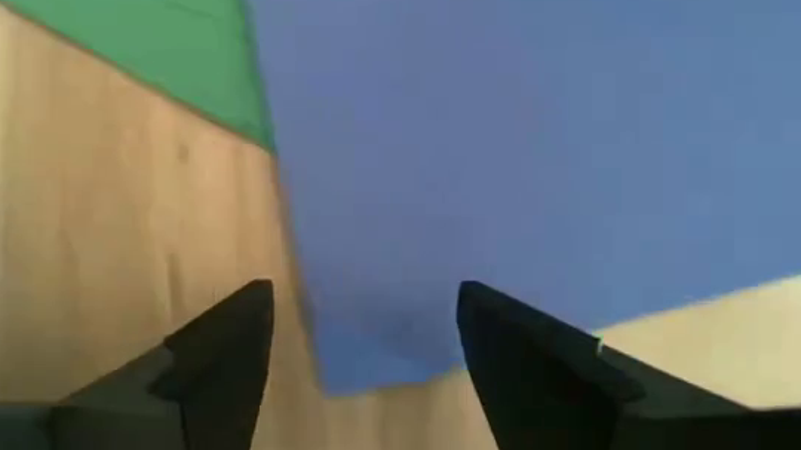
How far laterally do the gripper fingers have to travel to be aligned with the green sheet near (147,8)? (in cm) A rough figure will do.
Answer: 6 left
the blue sheet near (540,107) less than 6 centimeters from the end effector fingertips
Answer: No.
Based on the wrist camera, what up or down move of the end effector aligns it with the green sheet near (147,8)? (in cm) A rough figure will do.
Answer: 6 up
Need depth of the green sheet near (147,8) from the camera. (in cm) A rough figure will do. Digits only.
Answer: 12
